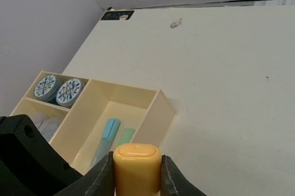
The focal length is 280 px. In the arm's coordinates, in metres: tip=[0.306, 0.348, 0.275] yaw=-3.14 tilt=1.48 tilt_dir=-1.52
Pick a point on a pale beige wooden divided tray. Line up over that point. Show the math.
Pale beige wooden divided tray: pixel (163, 100)
Where the gripper would land: (138, 163)
Offset right in the image ≈ -0.068 m (measured in the arm's xy plane; from this camera angle, the point appears right of the landing spot)
Offset up in the image ≈ 0.219 m
Image right, in the arm's axes = (cos(yaw), sin(yaw)) = (cos(-3.14), sin(-3.14)) = (-1.000, -0.002)
Image up, in the arm's axes = (-sin(yaw), cos(yaw)) = (0.002, -1.000)
Move = offset right * image right + offset up * image up = -0.068 * (-1.000, -0.002) + 0.219 * (0.002, -1.000) = (0.068, -0.219) m
Goal = tip + move = (0.306, 0.348) + (0.068, -0.219) = (0.374, 0.129) m
Length of the move = sqrt(0.068^2 + (-0.219)^2) = 0.229 m
Lined up before moving (within 0.02 m)? 0.229 >= 0.02, so no
